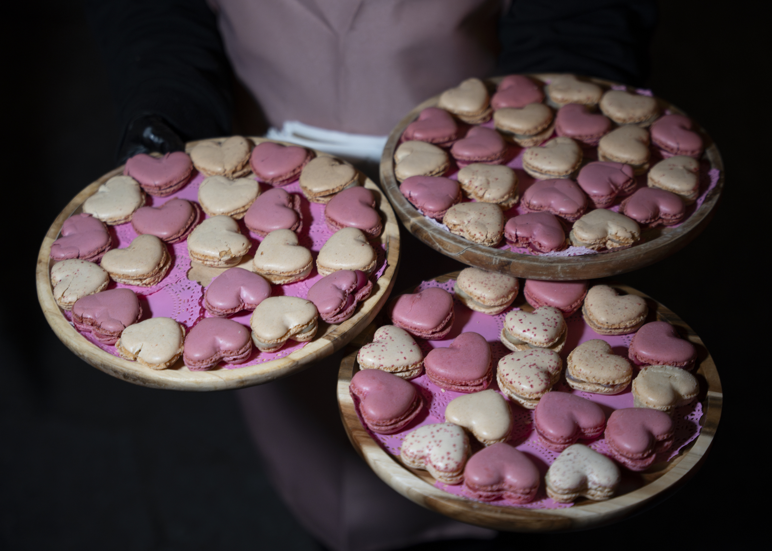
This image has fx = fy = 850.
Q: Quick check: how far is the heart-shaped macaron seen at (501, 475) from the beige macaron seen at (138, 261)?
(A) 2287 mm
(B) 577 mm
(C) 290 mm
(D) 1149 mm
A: C
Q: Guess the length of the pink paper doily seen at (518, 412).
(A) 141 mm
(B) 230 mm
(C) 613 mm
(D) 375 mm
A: B
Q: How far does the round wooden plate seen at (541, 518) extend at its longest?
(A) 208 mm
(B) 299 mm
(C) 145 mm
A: A
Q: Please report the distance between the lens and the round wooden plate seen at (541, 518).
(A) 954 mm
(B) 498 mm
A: B
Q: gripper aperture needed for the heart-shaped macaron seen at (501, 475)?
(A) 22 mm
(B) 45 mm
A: B
